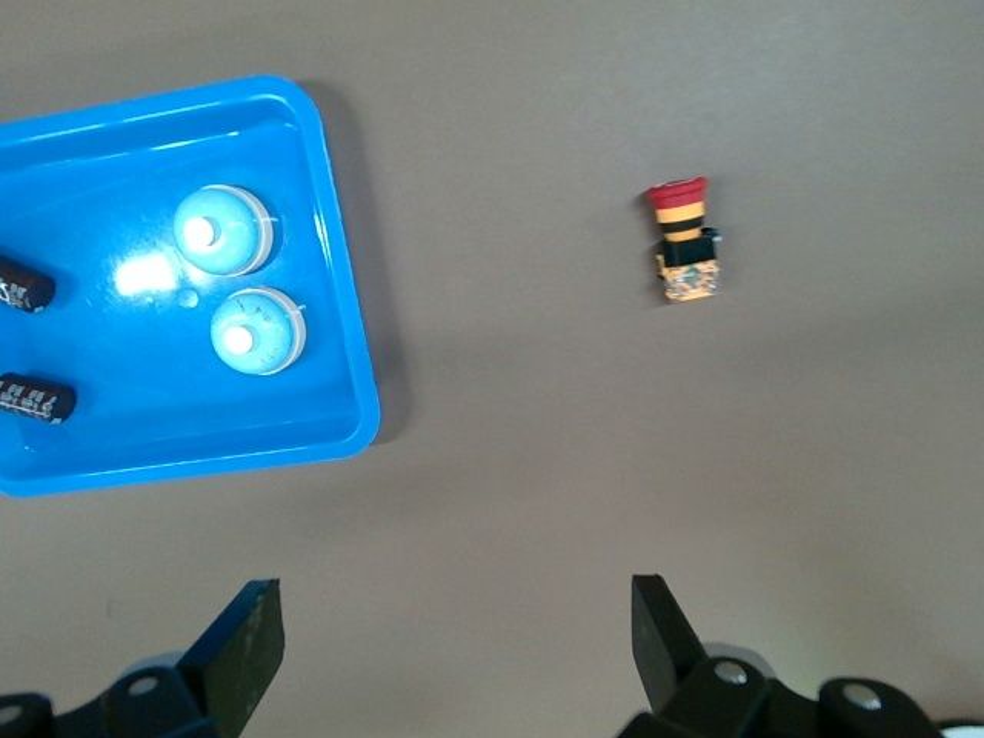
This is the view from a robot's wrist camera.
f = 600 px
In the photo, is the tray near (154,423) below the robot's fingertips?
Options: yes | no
no
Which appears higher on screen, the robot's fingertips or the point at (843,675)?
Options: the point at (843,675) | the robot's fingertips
the robot's fingertips
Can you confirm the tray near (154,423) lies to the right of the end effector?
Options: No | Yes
No
